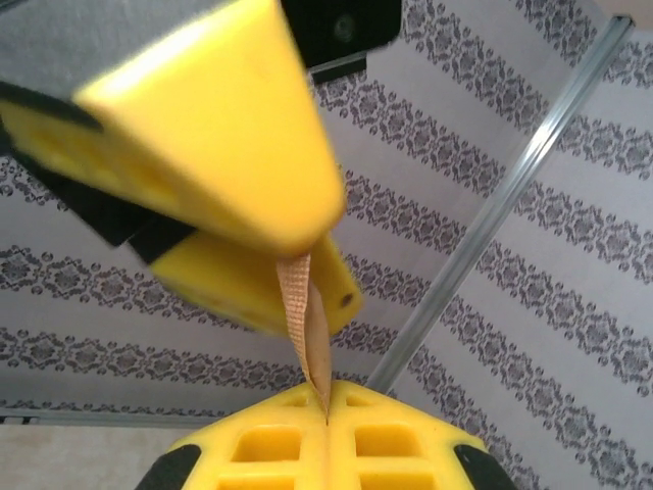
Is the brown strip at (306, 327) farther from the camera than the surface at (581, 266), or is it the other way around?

The surface at (581, 266).

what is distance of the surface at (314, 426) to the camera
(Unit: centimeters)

7.0cm.

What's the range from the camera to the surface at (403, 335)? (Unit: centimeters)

88.9cm.

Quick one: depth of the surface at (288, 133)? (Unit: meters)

0.062m.

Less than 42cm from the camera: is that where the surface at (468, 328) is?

No.

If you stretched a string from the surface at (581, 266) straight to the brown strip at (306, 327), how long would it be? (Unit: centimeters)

72.3cm.

